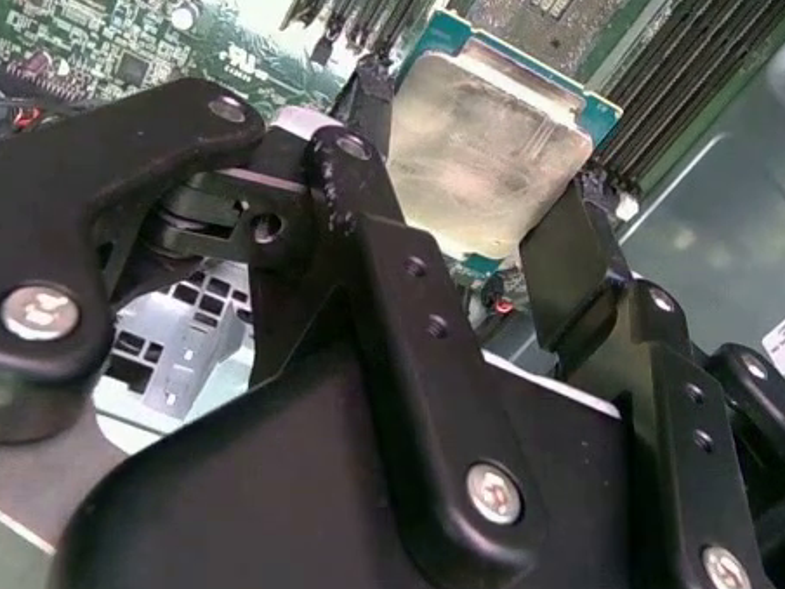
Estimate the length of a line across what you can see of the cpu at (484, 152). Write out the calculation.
Real size ≈ 4.1 cm
Edges: (393, 100), (558, 194)
Size in the image = sqrt((558 - 393)^2 + (194 - 100)^2) = 190 px
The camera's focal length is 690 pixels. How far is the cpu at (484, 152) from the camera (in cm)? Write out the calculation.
Distance = focal length * real size / size in the image = 690 * 4.1 / 190 = 14.9 cm
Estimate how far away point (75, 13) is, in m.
0.27
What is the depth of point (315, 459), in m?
0.06
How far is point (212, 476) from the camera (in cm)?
5.8
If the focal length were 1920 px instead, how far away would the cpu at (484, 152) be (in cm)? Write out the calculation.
Distance = focal length * real size / size in the image = 1920 * 4.1 / 190 = 41.4 cm
